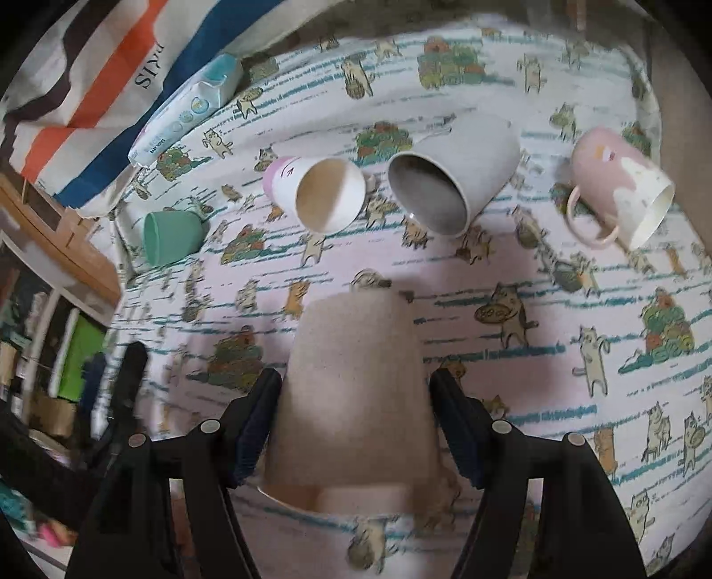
Please determine how far apart the spot at pixel [186, 214] and the beige cup at pixel [352, 392] are. In centimetres, please. Just the number.
43.5
Please determine how far apart the green cup at pixel [171, 236] and the cat-print cloth at pixel [556, 339] are. In centimetres, please. Just the number.
47.9
Please determine how far apart the grey cup at pixel [454, 178] and the spot at pixel [409, 479] are. In centimetres, please. Just the number.
16.9
Please determine how far apart the spot at pixel [352, 73] and the spot at pixel [379, 139] are. In centimetres, please. Just the number.
9.5
Please determine how far apart the spot at pixel [204, 361] and the spot at pixel [517, 269] are. In centimetres, please. Just the number.
30.4
nearer the camera? the grey cup at pixel [454, 178] or the spot at pixel [204, 361]
grey cup at pixel [454, 178]
